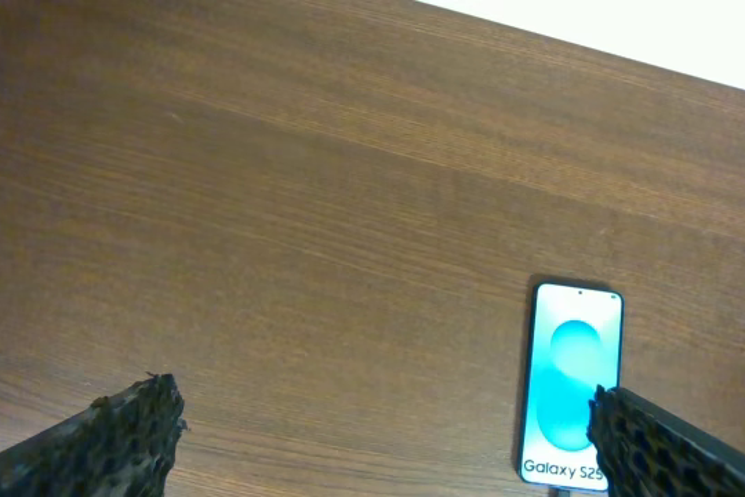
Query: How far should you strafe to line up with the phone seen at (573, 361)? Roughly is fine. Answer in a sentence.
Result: Measured sideways from the fingers, the position of the phone seen at (573, 361) is 15 cm right.
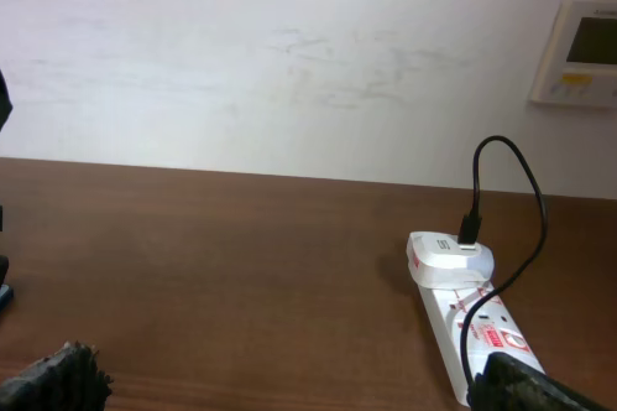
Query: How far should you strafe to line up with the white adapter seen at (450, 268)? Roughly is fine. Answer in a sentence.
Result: Measured sideways from the fingers, the position of the white adapter seen at (450, 268) is 14 cm right.
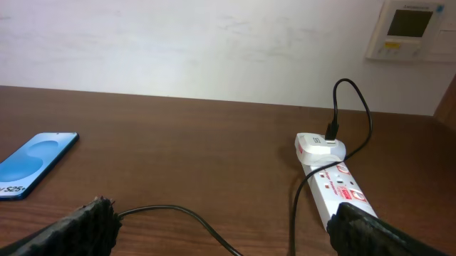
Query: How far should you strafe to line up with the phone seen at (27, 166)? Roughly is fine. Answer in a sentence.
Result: Measured sideways from the fingers, the position of the phone seen at (27, 166) is 30 cm left.
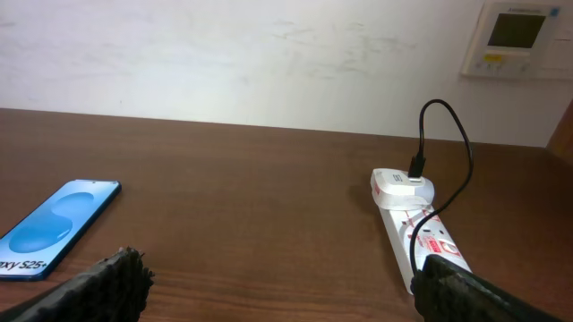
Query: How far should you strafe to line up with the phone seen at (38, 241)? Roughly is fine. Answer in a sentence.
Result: Measured sideways from the fingers, the position of the phone seen at (38, 241) is 26 cm left.
